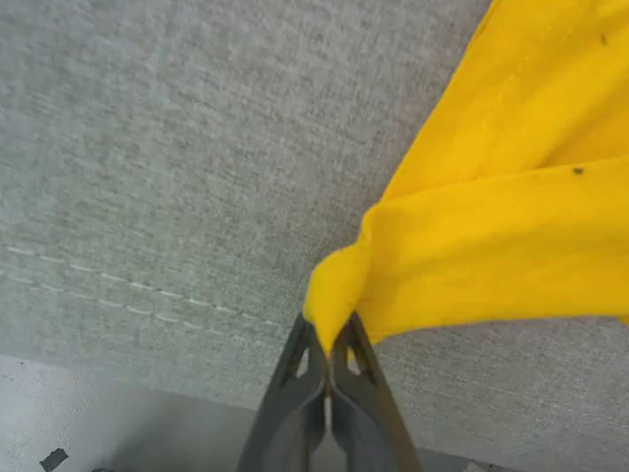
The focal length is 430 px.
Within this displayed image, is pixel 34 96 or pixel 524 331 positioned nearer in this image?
pixel 34 96

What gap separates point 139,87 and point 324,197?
4.6 cm

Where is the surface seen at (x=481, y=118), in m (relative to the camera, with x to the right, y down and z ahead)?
(0.039, -0.027, 0.101)

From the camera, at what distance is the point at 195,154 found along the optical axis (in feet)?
0.330

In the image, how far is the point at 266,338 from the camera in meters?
0.116

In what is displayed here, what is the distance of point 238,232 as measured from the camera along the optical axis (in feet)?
0.353

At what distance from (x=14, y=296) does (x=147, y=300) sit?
3.0 centimetres

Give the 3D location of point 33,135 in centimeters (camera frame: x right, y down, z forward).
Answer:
(-5.9, -2.1, 9.5)

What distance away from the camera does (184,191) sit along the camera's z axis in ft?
0.338

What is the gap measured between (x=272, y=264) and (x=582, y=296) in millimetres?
83

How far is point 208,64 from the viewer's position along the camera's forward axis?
3.77 inches

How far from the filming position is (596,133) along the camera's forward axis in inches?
4.15

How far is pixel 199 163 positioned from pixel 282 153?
19mm

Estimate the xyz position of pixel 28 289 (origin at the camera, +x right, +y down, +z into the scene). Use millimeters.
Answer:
(-68, 13, 106)

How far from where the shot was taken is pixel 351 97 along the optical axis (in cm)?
10.2

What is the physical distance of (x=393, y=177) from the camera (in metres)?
0.102

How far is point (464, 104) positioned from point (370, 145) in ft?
0.076

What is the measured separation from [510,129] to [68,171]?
10.1cm

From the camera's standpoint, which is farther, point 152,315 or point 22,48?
point 152,315

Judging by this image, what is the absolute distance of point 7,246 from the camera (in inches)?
4.02
